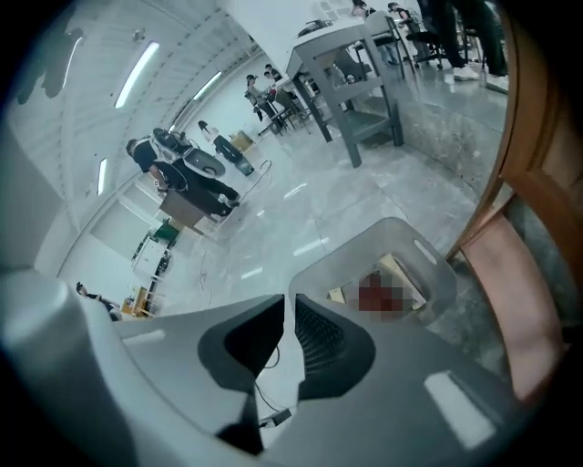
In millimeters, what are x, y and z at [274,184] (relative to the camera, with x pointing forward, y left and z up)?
(1367, 172, 427)

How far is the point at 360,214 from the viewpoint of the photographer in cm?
63.9

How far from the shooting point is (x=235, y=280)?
903 mm

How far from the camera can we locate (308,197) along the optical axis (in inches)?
36.99

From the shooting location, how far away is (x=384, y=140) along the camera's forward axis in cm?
80.3

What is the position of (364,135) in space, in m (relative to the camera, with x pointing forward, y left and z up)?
(0.668, -0.431, 0.536)

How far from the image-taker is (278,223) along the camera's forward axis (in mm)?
970

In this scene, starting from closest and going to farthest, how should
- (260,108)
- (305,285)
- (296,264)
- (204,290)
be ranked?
1. (305,285)
2. (296,264)
3. (204,290)
4. (260,108)

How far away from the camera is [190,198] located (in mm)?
1464

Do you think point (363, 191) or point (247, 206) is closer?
point (363, 191)

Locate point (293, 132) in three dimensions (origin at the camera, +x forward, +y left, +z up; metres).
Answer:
(2.203, -0.040, 1.687)

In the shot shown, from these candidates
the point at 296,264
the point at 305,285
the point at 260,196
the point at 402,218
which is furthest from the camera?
the point at 260,196

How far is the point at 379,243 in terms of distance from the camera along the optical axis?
39.5 cm

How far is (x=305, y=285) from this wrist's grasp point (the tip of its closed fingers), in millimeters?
355

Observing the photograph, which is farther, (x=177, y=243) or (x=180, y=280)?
(x=177, y=243)

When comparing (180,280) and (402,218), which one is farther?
(180,280)

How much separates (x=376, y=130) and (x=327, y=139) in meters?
0.682

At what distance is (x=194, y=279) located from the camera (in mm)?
1320

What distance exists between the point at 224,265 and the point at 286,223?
667 millimetres

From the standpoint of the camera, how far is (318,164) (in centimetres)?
111.3

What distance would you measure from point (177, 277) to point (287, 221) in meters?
2.151

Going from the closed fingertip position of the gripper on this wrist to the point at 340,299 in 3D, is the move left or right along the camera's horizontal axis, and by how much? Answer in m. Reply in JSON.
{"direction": "right", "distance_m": 0.192}

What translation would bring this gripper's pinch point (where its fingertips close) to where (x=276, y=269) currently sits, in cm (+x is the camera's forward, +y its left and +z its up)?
(64.7, 7.8, -18.9)

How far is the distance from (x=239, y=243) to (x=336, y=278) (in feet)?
2.975

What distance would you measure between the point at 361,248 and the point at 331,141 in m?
1.258

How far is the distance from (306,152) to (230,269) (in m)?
1.365

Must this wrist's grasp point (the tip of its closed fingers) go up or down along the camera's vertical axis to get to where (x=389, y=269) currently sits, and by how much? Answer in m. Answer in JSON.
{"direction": "down", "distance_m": 0.101}
